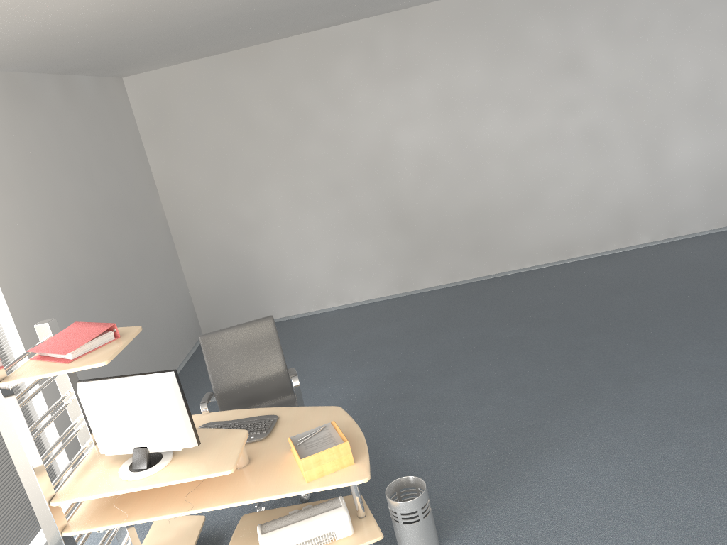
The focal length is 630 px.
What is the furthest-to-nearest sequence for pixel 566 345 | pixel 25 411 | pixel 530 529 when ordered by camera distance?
1. pixel 566 345
2. pixel 25 411
3. pixel 530 529

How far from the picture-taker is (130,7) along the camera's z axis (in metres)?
3.46

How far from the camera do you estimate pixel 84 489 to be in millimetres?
2781

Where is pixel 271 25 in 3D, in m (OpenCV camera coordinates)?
(-0.79, -2.12, 5.41)

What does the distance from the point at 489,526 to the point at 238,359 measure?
1792 millimetres

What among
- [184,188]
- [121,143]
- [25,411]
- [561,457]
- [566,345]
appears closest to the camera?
[561,457]

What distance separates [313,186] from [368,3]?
2.10 m

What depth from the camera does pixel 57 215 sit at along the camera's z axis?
4872 millimetres

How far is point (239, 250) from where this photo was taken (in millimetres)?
7129

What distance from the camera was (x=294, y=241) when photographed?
23.2 feet

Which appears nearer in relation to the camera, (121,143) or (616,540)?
(616,540)

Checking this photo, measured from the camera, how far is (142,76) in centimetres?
664

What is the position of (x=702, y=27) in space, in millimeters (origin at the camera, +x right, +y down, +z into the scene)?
(3423, -2477, 6357)

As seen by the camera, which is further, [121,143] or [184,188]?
[184,188]

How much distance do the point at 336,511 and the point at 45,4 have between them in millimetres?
2772

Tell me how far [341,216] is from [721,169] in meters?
4.11

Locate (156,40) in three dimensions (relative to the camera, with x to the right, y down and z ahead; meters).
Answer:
(-1.57, -1.76, 4.78)

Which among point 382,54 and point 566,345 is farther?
point 382,54

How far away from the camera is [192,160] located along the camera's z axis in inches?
270

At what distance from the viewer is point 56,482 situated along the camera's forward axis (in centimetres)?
287

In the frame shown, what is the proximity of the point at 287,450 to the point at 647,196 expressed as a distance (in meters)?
5.42

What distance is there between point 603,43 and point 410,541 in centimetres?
542

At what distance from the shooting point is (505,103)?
6613 millimetres
